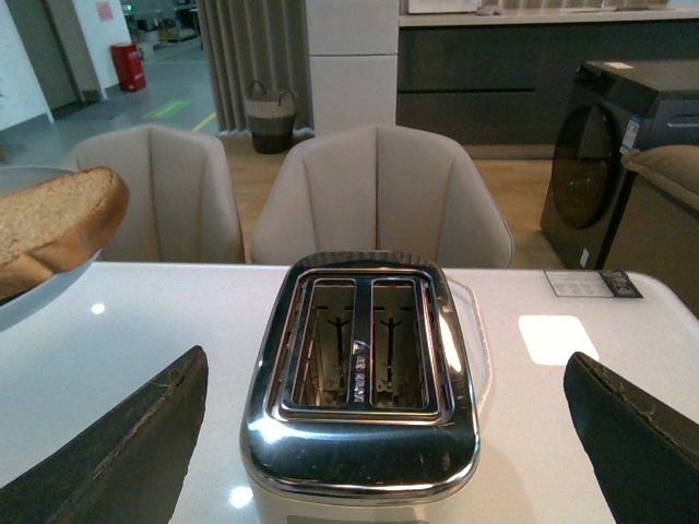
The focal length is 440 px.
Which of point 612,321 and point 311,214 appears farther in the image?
point 311,214

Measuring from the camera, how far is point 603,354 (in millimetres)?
583

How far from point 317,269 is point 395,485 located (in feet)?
0.720

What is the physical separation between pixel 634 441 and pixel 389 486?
0.613 feet

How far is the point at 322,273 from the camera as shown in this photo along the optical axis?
0.412 metres

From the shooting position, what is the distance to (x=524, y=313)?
65.2 cm

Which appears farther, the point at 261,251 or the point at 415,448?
the point at 261,251

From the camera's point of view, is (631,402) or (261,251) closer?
(631,402)

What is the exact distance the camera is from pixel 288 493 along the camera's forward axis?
24.4 cm

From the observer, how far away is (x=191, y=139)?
36.41 inches

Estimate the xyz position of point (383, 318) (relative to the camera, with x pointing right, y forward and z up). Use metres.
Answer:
(0.033, 0.423, -0.050)

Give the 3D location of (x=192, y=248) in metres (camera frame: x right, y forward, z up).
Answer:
(-0.349, 0.966, 0.041)

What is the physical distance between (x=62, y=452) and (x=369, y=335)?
0.276 meters

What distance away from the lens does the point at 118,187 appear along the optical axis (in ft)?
0.937

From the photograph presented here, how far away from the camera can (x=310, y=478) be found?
0.243 m

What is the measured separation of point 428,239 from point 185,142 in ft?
1.833

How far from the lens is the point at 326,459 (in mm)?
251

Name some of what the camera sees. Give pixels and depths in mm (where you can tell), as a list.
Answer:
- dark appliance (612, 153)
- bread (55, 229)
- toaster (366, 372): 303 mm
